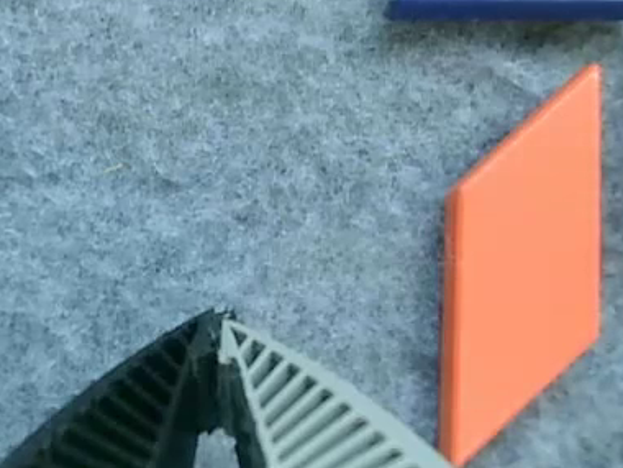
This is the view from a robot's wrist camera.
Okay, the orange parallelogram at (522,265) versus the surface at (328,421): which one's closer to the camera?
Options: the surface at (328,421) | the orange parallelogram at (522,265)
the surface at (328,421)
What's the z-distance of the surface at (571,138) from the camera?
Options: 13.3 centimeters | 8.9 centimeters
13.3 centimeters
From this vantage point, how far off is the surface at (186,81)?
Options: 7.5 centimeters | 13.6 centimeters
13.6 centimeters
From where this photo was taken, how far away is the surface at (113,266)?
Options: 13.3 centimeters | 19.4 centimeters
13.3 centimeters
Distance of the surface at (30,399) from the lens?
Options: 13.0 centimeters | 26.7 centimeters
13.0 centimeters
